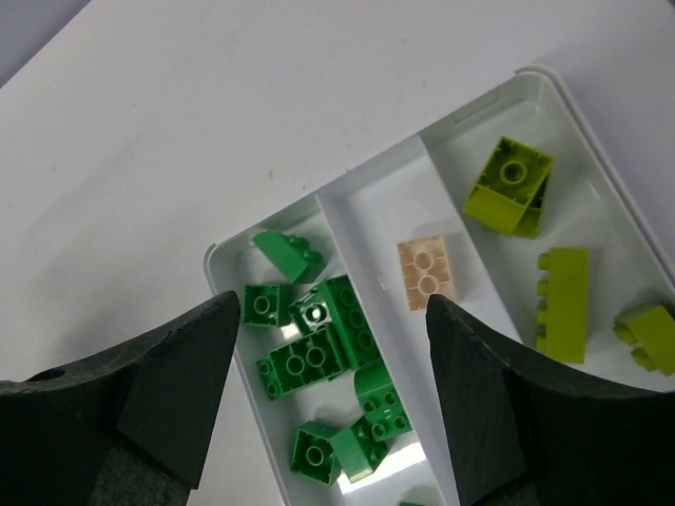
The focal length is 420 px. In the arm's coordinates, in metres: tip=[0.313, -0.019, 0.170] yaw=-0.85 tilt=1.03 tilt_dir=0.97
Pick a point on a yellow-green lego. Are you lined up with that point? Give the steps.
Yellow-green lego: at (561, 315)
Going straight down, the gripper lands at: (418, 299)
Error right in the picture ≈ 0.083 m
Error up in the picture ≈ -0.009 m
Picture right, in the arm's axes = (cos(yaw), sin(yaw)) = (cos(-0.85), sin(-0.85)) = (0.660, -0.751)
Picture up, in the arm's axes = (-sin(yaw), cos(yaw)) = (0.751, 0.660)
Move = error right × picture right + error up × picture up = 0.083 × (0.660, -0.751) + (-0.009) × (0.751, 0.660) = (0.048, -0.068) m
New position = tip + move = (0.313, -0.019) + (0.048, -0.068) = (0.361, -0.087) m
Length of the move = √(0.048² + (-0.068)²) = 0.083 m
Lined up (within 0.02 m)? 0.083 ≥ 0.02, so no
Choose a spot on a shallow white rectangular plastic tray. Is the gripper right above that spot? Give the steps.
Shallow white rectangular plastic tray: at (406, 194)
Going straight down, the gripper lands at: (418, 299)
Error right in the picture ≈ -0.013 m
Error up in the picture ≈ 0.075 m
Picture right, in the arm's axes = (cos(yaw), sin(yaw)) = (cos(-0.85), sin(-0.85)) = (0.660, -0.751)
Picture up, in the arm's axes = (-sin(yaw), cos(yaw)) = (0.751, 0.660)
Move = error right × picture right + error up × picture up = -0.013 × (0.660, -0.751) + 0.075 × (0.751, 0.660) = (0.048, 0.059) m
New position = tip + move = (0.313, -0.019) + (0.048, 0.059) = (0.361, 0.040) m
Length of the move = √(0.048² + 0.059²) = 0.076 m
Lined up (within 0.02 m)? 0.076 ≥ 0.02, so no
